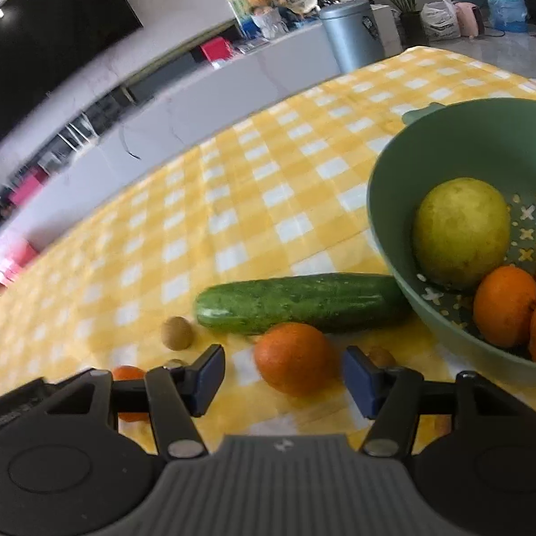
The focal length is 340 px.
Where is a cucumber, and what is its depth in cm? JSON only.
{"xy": [303, 302], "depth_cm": 19.7}
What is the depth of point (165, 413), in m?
0.07
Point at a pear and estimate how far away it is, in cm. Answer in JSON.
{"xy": [461, 232], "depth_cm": 16.0}
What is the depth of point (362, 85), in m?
0.43
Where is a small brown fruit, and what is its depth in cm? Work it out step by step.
Location: (177, 332)
Endpoints: (178, 316), (178, 351)
Apparent span = 351 - 316 = 35 px
Physical span ≈ 2.7 cm
Depth = focal length × physical span / apparent span = 340 × 2.7 / 35 = 26.2 cm
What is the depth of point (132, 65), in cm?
140.1
